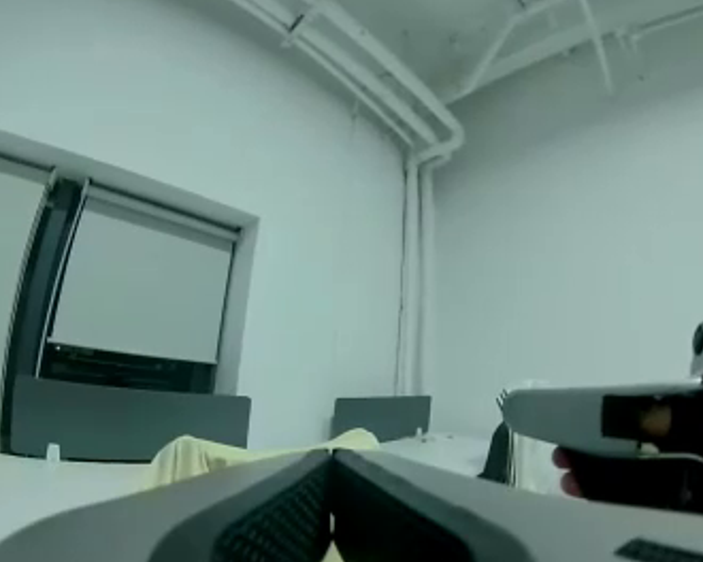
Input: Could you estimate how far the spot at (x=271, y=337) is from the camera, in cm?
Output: Around 132.1 cm
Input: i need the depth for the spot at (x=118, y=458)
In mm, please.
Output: Around 775 mm
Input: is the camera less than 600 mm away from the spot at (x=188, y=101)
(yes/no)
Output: No
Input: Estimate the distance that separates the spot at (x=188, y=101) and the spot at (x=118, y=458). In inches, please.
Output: Around 55.2 in
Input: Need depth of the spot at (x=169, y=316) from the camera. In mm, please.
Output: Around 1197 mm
